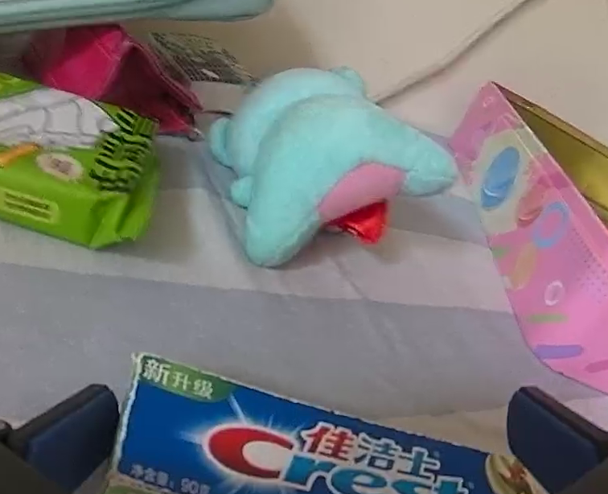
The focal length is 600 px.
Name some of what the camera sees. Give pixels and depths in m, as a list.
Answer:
- magenta pouch (109,63): 0.244 m
- teal plush toy (318,168): 0.226 m

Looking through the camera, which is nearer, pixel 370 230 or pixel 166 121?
pixel 370 230

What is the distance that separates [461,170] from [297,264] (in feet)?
0.846

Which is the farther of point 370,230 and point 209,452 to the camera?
point 370,230

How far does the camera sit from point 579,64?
561 mm

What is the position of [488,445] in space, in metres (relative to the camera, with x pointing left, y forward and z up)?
(-0.071, 0.214, -0.076)

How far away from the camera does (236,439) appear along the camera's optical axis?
0.404ft

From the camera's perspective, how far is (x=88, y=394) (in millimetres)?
117

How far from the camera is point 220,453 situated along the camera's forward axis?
0.120 meters

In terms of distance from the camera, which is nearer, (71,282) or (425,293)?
(71,282)

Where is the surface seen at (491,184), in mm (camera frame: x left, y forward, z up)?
(-129, 397, 43)

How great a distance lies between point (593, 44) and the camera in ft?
1.799

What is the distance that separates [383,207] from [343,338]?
61 millimetres

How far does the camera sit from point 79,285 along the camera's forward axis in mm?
187

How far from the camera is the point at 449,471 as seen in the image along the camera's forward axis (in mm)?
142

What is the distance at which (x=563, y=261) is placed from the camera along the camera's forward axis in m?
0.284

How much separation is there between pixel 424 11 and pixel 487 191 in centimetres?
16.5
